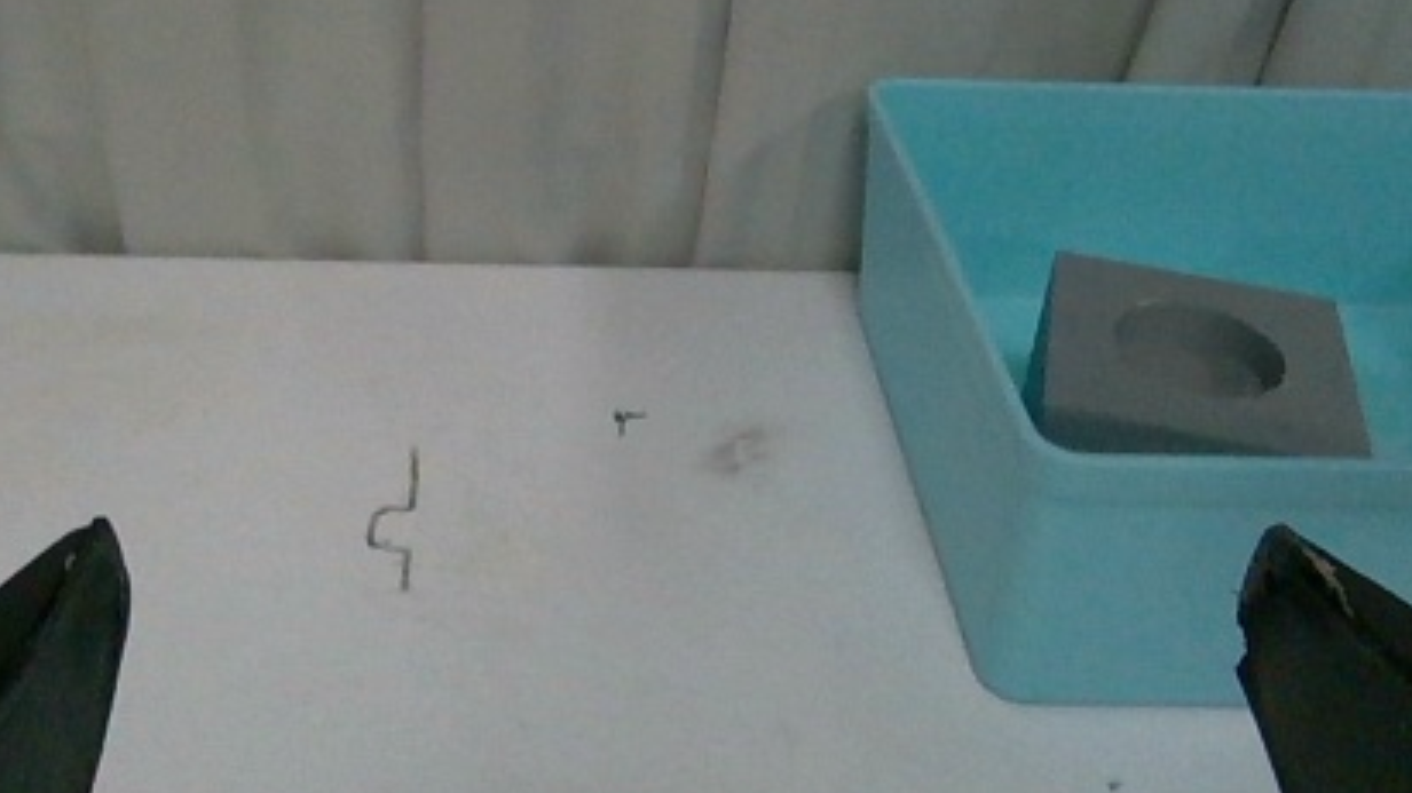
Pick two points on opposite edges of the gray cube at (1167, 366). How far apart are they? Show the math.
Actual size: about 9.2 cm
Endpoints: (1036, 344), (1357, 400)
Size in pixels = sqrt((1357 - 1036)^2 + (400 - 344)^2) = 326 px
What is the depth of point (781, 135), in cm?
56.4
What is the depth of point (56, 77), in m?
0.566
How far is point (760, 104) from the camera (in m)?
0.553
